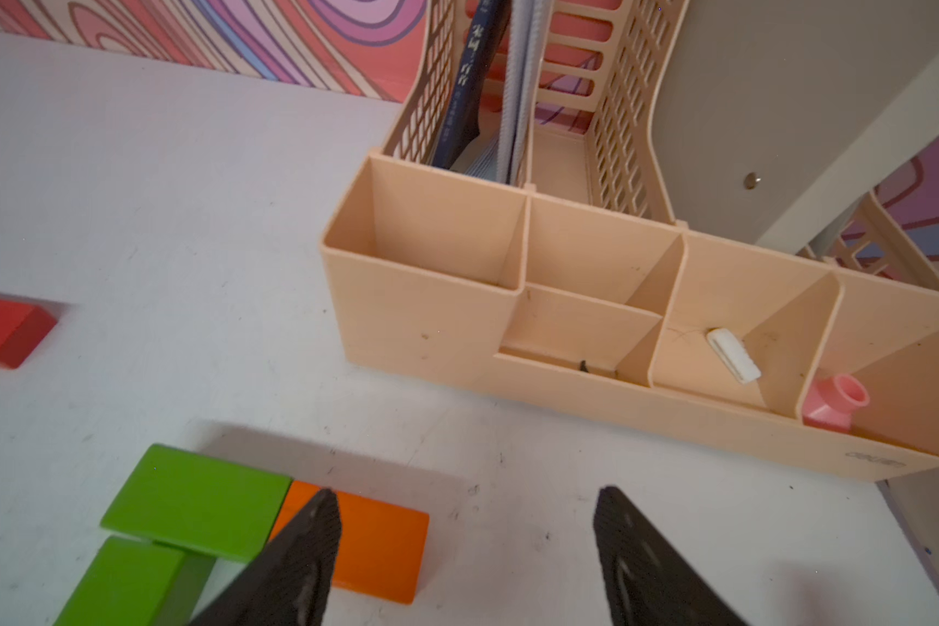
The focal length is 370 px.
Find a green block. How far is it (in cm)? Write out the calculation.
Location: (193, 501)
Edge pixels: (123, 484), (274, 522)
Apparent span = √((274 - 123)² + (522 - 484)²) = 156 px
Physical span ≈ 5.9 cm
Distance = focal length × physical span / apparent span = 370 × 5.9 / 156 = 14.0 cm
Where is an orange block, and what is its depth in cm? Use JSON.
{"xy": [382, 529], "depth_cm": 15.0}
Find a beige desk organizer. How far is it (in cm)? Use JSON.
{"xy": [487, 311], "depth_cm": 15.6}
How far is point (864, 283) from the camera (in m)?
0.185
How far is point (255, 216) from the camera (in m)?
0.273
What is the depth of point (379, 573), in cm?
14.2
